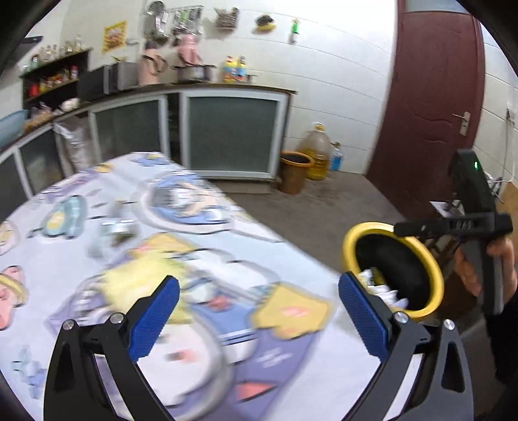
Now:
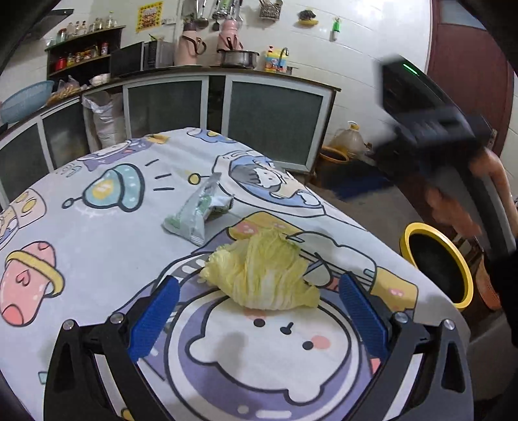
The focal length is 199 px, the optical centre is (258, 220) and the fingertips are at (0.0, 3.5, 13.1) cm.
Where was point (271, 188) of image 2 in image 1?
[178, 208]
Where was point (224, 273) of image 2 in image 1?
[107, 290]
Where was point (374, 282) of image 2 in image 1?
[270, 299]
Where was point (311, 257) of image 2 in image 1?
[191, 275]
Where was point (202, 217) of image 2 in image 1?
[109, 242]
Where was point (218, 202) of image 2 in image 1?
[121, 228]
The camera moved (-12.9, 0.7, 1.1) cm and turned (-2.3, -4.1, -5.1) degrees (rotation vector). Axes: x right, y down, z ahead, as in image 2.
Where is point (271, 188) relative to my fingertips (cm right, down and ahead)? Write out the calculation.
Match in image 1: (178, 208)
Lens distortion: small
With the camera's turn undone = (178, 208) rotated by (2.3, 4.1, 5.1) degrees = (196, 194)
Parallax in x = 196 - 271 = -75 px
Pixels from centre = 196 - 258 = -62 px
Depth = (focal length × move right - pixels from centre × move ahead) / parallax = (199 × (-12.9) - (-62) × 1.1) / (-75) = (-2567.1 - (-68.2)) / (-75) = -2498.9 / (-75) = 33.3 cm
Right of the camera = (x - centre x) × depth / focal length = (271 - 258) × 33.3 / 199 = 2.2 cm
Down from the camera = (y - centre y) × depth / focal length = (188 - 220) × 33.3 / 199 = -5.4 cm
From the fingertips = (right, down, depth) - fingertips = (2.2, -5.4, 33.3) - (0.0, 3.5, 13.1) = (2.2, -8.9, 20.2) cm
Is that point where the fingertips would close? no
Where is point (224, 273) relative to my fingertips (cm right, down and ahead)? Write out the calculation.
Match in image 1: (107, 290)
Lens distortion: too large to triangulate
Estimated depth ≈ 16.8 cm
Right of the camera ≈ -3.0 cm
Down from the camera ≈ 4.6 cm
From the fingertips = (right, down, depth) - fingertips = (-3.0, 4.6, 16.8) - (0.0, 3.5, 13.1) = (-3.0, 1.1, 3.7) cm
Is that point where the fingertips would close? no
